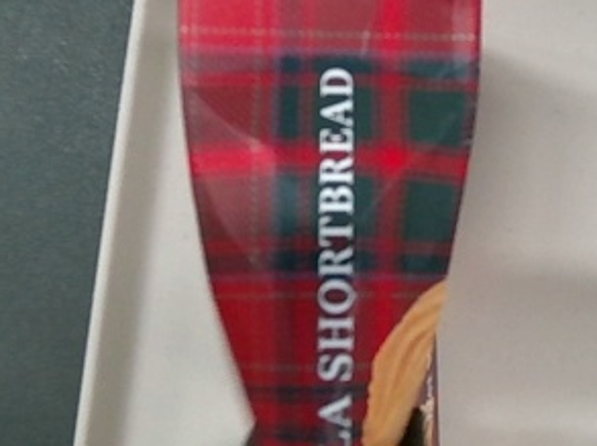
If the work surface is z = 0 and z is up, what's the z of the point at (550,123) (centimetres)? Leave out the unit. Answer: 0.0
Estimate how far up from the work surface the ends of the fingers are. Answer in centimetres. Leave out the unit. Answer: 4.2
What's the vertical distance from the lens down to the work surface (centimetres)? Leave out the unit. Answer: 20.4
